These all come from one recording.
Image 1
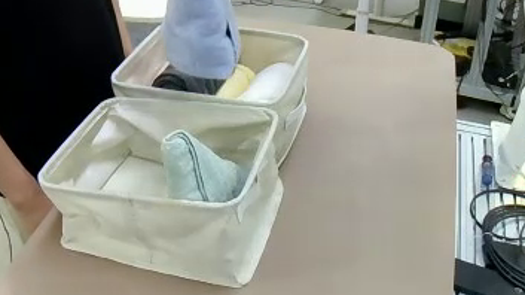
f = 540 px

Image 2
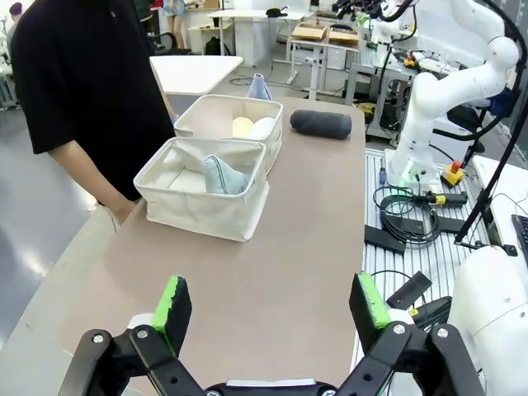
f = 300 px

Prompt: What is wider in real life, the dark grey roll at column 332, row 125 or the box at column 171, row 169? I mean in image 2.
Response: box

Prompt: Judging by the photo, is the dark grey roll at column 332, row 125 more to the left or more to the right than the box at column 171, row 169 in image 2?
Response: right

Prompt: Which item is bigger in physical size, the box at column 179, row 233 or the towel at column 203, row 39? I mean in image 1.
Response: box

